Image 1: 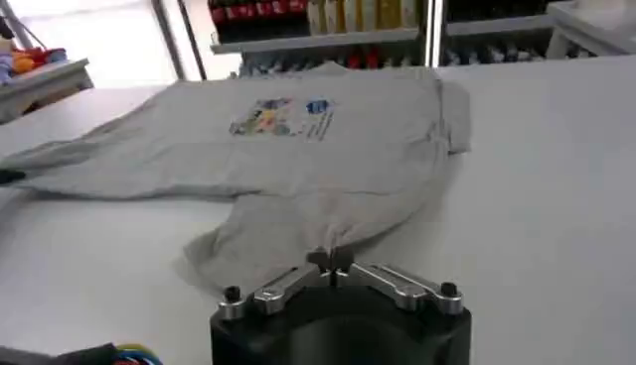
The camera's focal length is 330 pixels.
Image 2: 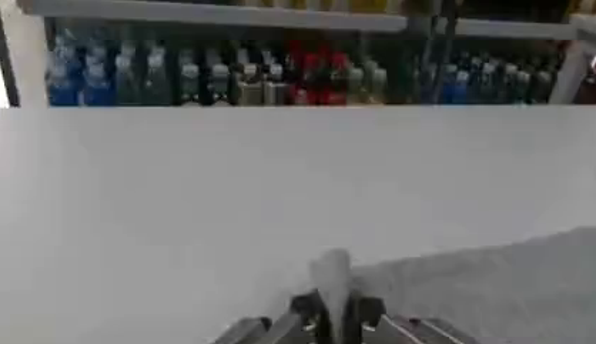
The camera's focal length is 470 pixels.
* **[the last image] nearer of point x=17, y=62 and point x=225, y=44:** Point x=17, y=62
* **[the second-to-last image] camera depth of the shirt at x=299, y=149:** 16.3 inches
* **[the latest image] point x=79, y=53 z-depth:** 41.6 inches
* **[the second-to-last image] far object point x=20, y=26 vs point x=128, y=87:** Point x=20, y=26
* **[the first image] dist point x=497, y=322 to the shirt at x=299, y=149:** 11.3 inches
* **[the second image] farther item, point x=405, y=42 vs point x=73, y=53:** Point x=405, y=42
